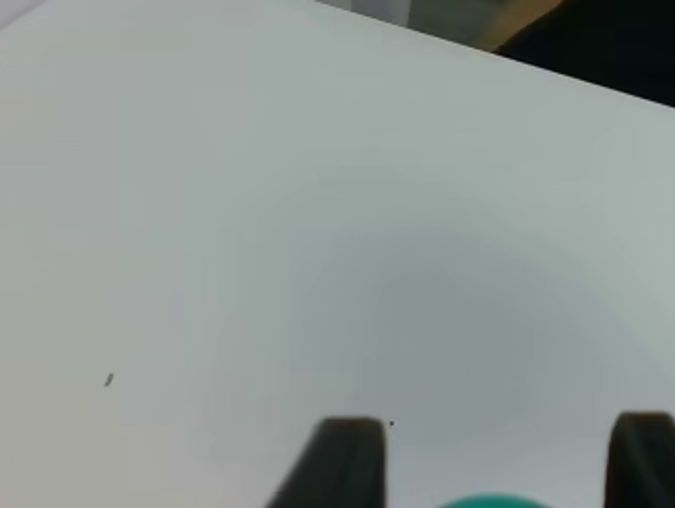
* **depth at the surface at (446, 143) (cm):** 70.6
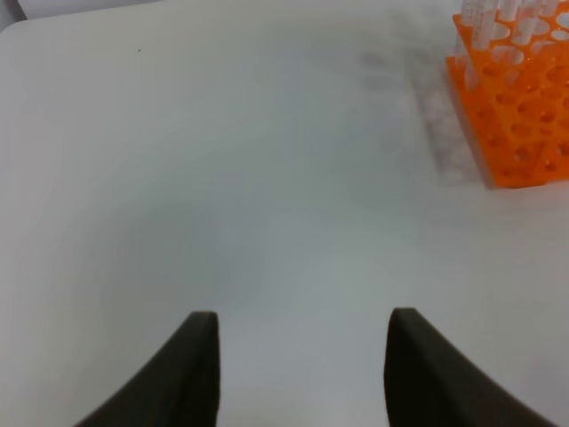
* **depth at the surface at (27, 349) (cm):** 36.1
